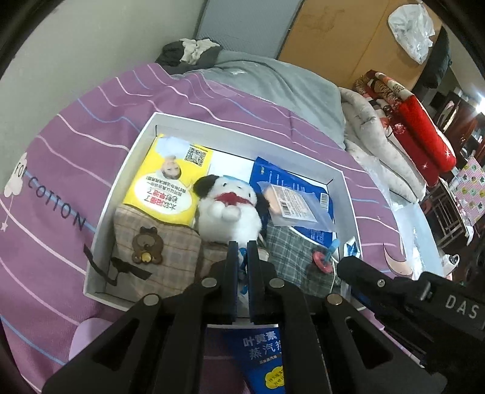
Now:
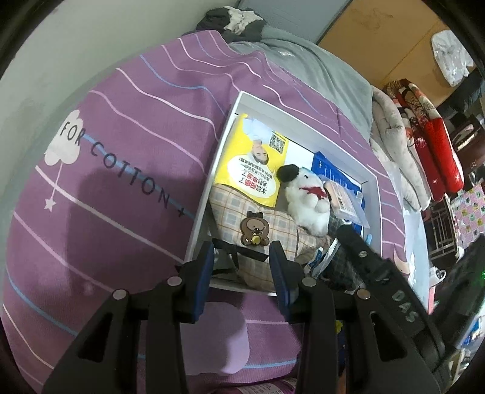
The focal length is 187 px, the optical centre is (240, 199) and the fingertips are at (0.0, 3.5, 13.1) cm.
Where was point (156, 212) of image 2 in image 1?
[71, 233]
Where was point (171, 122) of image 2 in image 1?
[91, 154]
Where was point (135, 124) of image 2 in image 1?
[63, 159]
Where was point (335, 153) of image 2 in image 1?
[281, 155]
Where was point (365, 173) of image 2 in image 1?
[327, 171]
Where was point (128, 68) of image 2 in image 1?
[66, 113]
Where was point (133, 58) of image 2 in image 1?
[72, 103]
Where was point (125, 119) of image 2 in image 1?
[56, 156]
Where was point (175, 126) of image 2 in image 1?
[93, 157]
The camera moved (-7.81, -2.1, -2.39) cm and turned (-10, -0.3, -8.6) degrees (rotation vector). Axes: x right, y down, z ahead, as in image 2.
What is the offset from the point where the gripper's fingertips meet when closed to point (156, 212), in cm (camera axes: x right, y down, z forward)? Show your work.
Match in image 1: (71, 233)
Lens distortion: too large to triangulate
Depth by eye ≈ 13.1 cm
Right of the camera ≈ -6.3 cm
Down from the camera ≈ 0.9 cm
Offset = (right, down, depth) - fingertips = (-6.3, 0.9, 13.1) - (0.0, 3.5, 13.1) = (-6.3, -2.6, 0.0) cm
Between the fingers? no
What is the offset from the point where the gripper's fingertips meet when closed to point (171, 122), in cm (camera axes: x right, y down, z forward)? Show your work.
Match in image 1: (91, 154)
Lens distortion: too large to triangulate
Depth by eye ≈ 15.6 cm
Right of the camera ≈ -6.4 cm
Down from the camera ≈ -7.2 cm
Offset = (right, down, depth) - fingertips = (-6.4, -7.2, 15.6) - (0.0, 3.5, 13.1) = (-6.4, -10.7, 2.5) cm
Between the fingers? no
